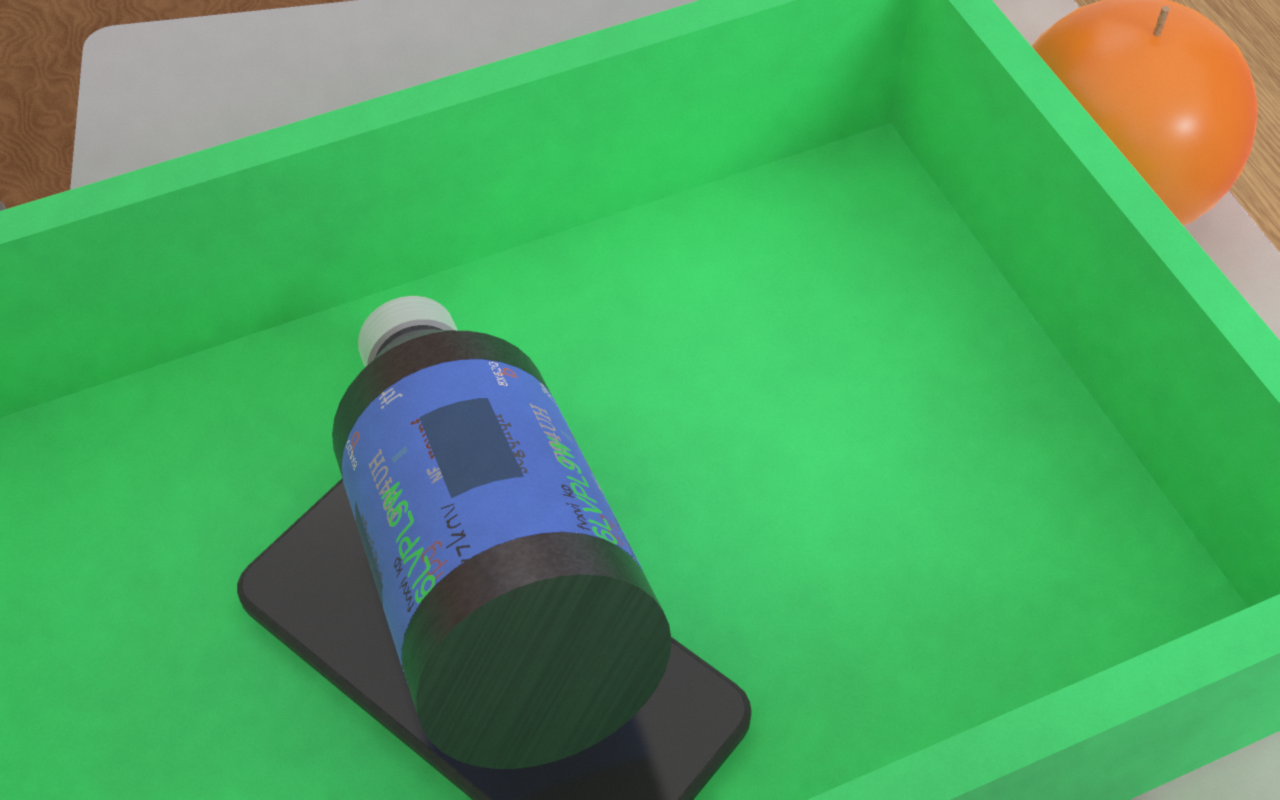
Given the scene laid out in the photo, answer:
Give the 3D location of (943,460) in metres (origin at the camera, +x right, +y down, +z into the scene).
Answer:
(0.093, 0.019, 0.474)

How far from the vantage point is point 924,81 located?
52.2 centimetres

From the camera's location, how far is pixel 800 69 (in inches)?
20.26

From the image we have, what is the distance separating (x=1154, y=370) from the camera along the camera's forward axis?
449 mm

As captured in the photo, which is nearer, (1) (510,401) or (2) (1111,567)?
(1) (510,401)

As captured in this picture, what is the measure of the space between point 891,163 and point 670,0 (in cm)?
11.9

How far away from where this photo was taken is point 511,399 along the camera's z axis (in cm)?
40.0

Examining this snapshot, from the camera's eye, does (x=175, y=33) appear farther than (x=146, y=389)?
Yes

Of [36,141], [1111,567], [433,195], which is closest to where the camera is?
[1111,567]

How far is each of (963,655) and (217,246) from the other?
25.2 centimetres

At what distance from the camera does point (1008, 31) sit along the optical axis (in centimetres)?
47.9

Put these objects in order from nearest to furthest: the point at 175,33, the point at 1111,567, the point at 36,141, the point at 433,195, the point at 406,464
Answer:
the point at 406,464 → the point at 1111,567 → the point at 433,195 → the point at 175,33 → the point at 36,141

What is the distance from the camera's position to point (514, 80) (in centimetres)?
46.9

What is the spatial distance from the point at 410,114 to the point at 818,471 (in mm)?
164

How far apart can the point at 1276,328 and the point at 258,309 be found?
33.3cm

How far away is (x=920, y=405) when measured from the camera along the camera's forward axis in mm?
486

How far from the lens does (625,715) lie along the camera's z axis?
14.98 inches

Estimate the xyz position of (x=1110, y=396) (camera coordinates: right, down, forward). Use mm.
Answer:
(146, -1, 477)

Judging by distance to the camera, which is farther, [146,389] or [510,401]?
[146,389]

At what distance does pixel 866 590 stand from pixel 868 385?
7.4cm

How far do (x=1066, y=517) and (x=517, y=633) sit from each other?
19.3cm

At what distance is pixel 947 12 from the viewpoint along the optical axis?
1.611ft

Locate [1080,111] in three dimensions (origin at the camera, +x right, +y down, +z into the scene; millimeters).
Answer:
(131, -86, 459)
